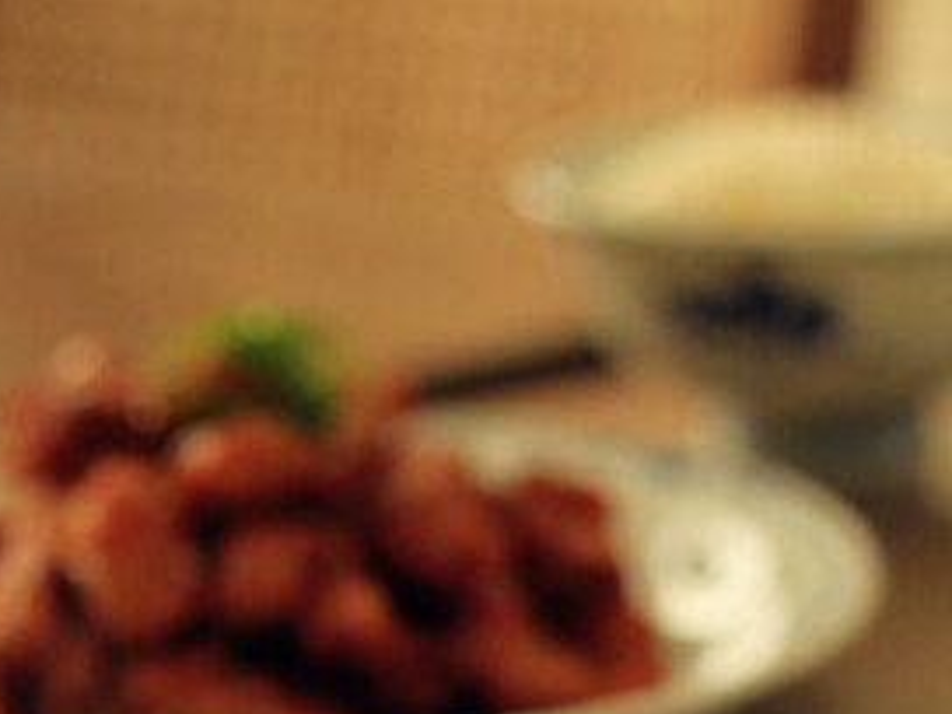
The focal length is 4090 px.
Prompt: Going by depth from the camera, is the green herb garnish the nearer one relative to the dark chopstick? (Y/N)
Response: Y.

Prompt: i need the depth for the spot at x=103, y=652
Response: Approximately 69.0 cm.

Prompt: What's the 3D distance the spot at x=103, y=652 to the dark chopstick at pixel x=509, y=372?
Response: Approximately 31.1 cm.

